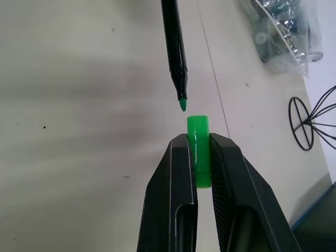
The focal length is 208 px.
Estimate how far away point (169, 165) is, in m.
0.07
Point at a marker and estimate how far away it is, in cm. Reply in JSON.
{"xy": [174, 47], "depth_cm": 13.3}
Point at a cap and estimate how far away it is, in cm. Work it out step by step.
Pixel: (199, 137)
Opposite edges: (197, 115), (200, 188)
Apparent size = √((200 - 197)² + (188 - 115)²) = 73 px
Physical size ≈ 3.2 cm
Depth = focal length · physical size / apparent size = 208 · 3.2 / 73 = 9.1 cm
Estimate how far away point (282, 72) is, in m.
0.47
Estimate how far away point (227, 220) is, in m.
0.06
